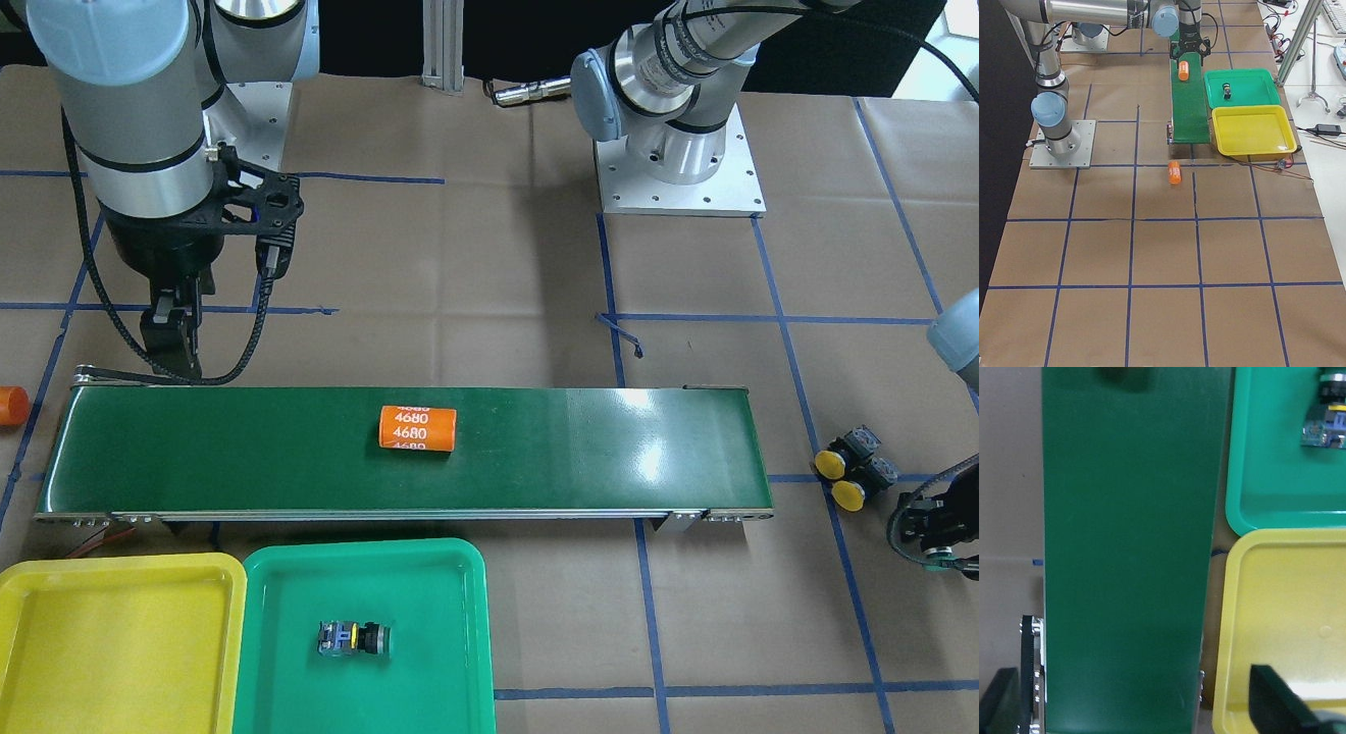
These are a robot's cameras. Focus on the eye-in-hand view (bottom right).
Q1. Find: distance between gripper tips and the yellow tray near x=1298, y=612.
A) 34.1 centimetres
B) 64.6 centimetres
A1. A

